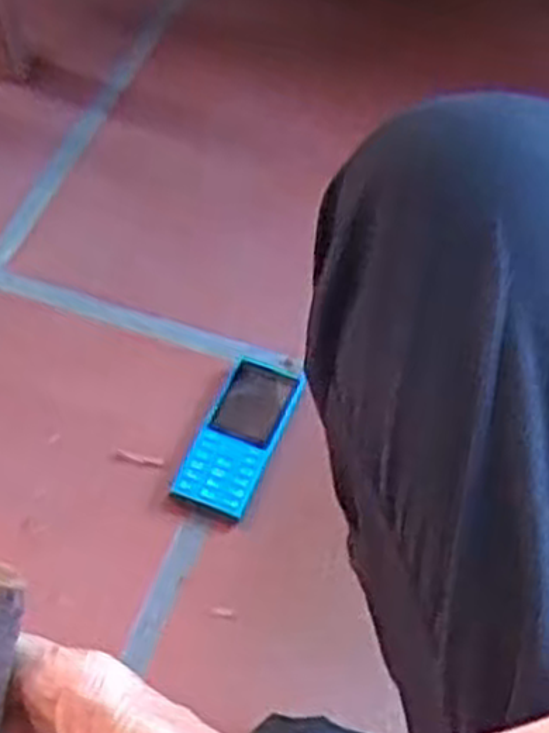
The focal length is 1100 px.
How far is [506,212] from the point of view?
360 millimetres

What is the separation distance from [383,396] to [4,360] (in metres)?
0.482

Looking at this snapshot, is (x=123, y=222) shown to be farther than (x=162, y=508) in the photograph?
Yes

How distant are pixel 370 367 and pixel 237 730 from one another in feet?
1.131

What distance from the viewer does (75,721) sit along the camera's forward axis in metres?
0.324

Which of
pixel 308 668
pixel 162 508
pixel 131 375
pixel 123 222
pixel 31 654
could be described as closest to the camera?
pixel 31 654

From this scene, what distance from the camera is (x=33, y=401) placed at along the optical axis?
763 mm

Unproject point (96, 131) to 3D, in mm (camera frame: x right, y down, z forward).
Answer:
(-147, -193, 914)

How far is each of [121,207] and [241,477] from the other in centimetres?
29.6

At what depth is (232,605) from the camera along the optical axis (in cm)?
66.6

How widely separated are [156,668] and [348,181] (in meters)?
0.383

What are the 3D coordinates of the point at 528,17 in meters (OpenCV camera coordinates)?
(0.261, -0.358, 1.164)

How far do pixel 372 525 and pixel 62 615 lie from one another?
13.18 inches

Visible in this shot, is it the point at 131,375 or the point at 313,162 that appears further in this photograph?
the point at 313,162

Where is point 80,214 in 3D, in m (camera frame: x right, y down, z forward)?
(-0.157, -0.122, 0.890)

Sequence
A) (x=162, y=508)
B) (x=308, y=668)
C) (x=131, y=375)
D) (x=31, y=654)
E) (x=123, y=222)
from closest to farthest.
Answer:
(x=31, y=654) → (x=308, y=668) → (x=162, y=508) → (x=131, y=375) → (x=123, y=222)

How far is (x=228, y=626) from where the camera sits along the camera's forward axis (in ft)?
2.167

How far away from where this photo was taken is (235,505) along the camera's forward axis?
0.711m

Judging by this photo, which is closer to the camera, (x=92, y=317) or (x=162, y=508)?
(x=162, y=508)

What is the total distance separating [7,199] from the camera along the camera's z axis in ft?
3.219

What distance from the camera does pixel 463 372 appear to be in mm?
361

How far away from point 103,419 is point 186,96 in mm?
365

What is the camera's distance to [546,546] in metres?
0.351
